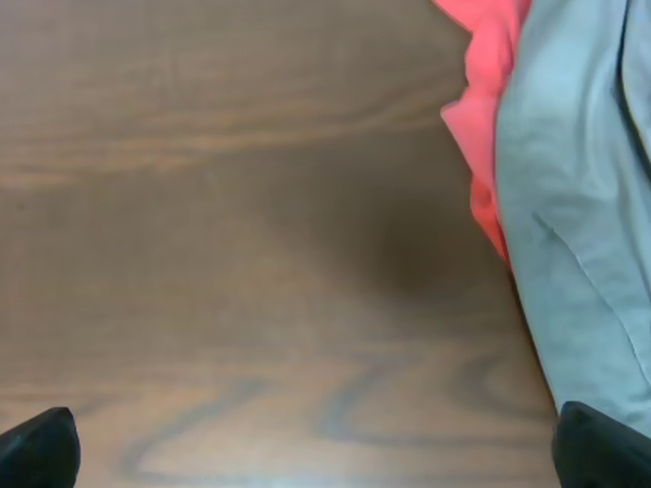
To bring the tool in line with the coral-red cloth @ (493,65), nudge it right.
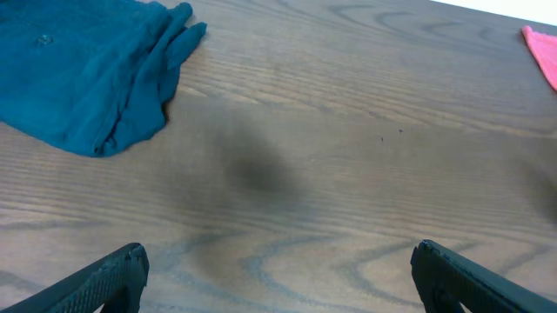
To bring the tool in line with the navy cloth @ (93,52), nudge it left.
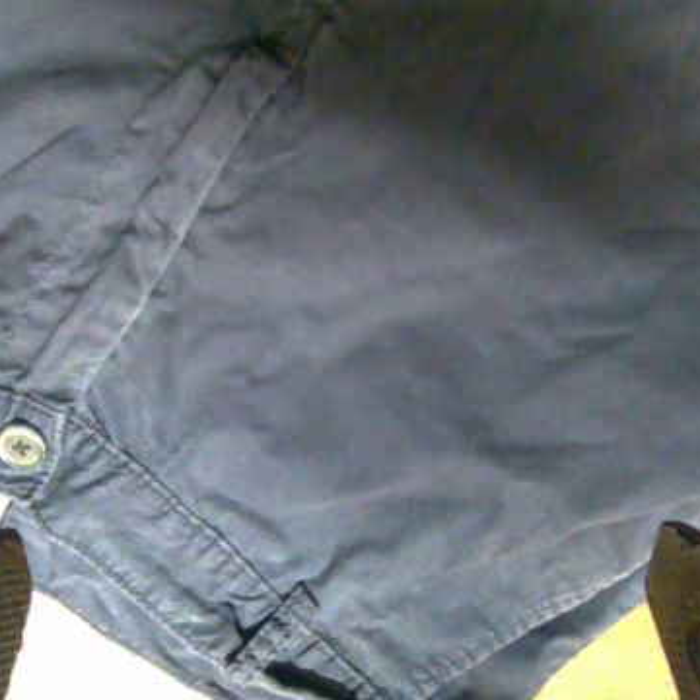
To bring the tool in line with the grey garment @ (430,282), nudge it right.
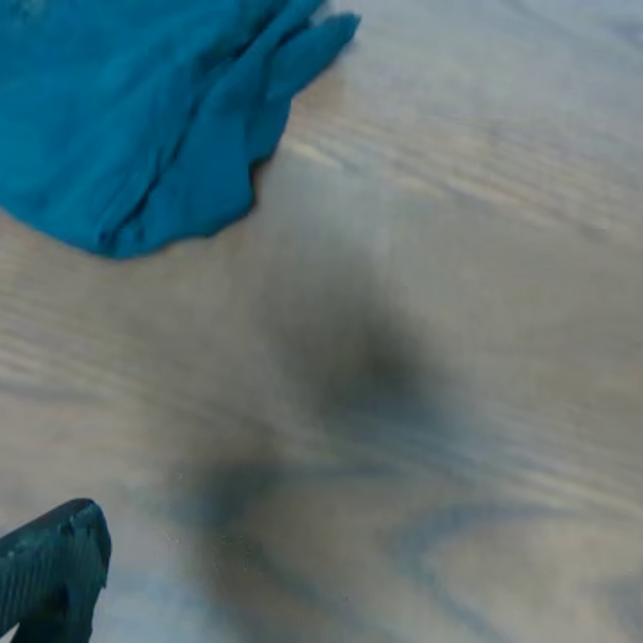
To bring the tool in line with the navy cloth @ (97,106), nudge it left.
